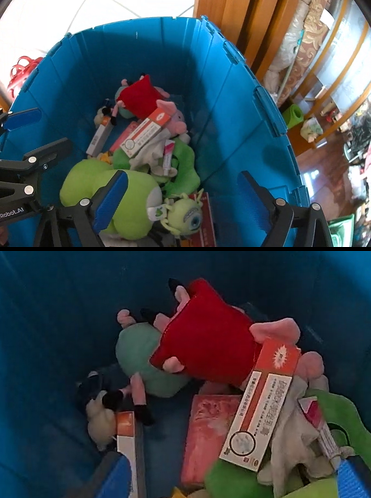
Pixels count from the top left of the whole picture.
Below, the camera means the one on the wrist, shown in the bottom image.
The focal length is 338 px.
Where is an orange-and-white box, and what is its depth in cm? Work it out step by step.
Pixel: (260, 410)
Opposite edges: (238, 466), (286, 341)
Size in pixels = sqrt((286 - 238)^2 + (466 - 341)^2) = 134 px
True size ≈ 13.7 cm
Depth = focal length * true size / size in pixels = 338 * 13.7 / 134 = 34.6 cm
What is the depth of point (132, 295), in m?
0.424
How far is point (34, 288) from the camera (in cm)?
34.0
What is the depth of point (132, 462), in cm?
37.2
